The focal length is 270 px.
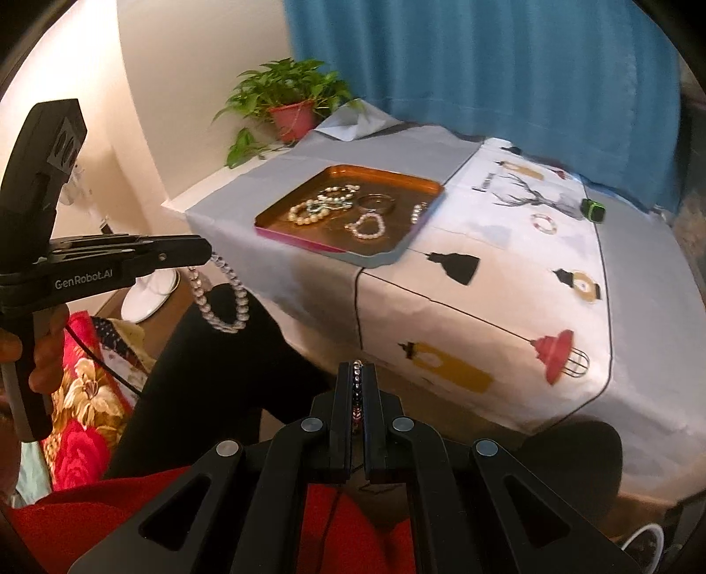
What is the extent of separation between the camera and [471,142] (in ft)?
2.10

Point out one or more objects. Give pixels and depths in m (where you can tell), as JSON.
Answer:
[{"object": "orange tray", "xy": [423, 183], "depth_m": 0.447}, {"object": "dark rhinestone bracelet", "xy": [356, 392]}, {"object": "small beaded ring bracelet", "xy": [544, 224]}]

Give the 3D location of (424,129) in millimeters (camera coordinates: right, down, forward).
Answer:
(221, -534, 716)

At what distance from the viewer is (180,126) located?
0.53m

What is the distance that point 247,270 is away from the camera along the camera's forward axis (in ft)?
1.55

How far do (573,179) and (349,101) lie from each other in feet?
2.17

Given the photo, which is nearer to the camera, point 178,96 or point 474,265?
point 474,265

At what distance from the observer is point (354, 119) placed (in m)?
0.69

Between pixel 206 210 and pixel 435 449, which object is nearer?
pixel 435 449

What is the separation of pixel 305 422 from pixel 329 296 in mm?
291

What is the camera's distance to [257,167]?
64.1 centimetres

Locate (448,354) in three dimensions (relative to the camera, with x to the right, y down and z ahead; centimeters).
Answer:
(11.0, 6.4, 29.6)

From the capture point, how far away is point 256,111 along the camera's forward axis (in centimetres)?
64.1

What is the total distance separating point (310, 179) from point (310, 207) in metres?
0.10

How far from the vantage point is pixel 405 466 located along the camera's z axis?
2.51 inches

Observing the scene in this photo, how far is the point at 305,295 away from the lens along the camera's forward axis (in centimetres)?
40.1

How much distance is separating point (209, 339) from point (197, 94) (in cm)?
73.1

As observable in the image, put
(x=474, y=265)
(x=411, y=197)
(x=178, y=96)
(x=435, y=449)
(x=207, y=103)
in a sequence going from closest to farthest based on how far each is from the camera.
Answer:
(x=435, y=449)
(x=474, y=265)
(x=411, y=197)
(x=178, y=96)
(x=207, y=103)
